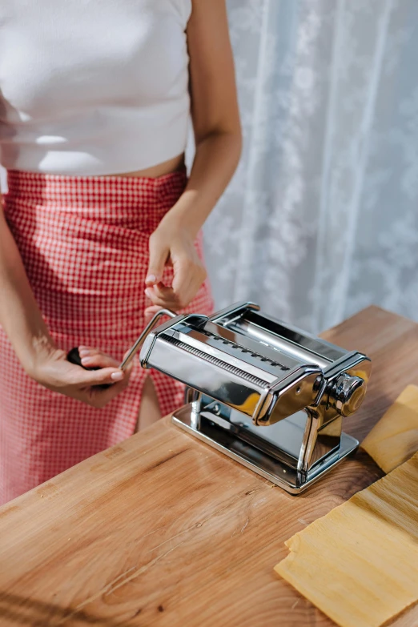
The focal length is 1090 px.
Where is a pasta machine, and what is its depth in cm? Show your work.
Pixel: (260, 389)
Opposite edges: (145, 329), (356, 442)
Apparent size = sqrt((356 - 145)^2 + (442 - 329)^2) = 239 px
Physical size: about 24.0 cm
Depth = focal length * physical size / apparent size = 1090 * 24.0 / 239 = 109.5 cm
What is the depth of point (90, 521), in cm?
104.2
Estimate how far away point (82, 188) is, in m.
1.28
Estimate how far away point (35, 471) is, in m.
1.35
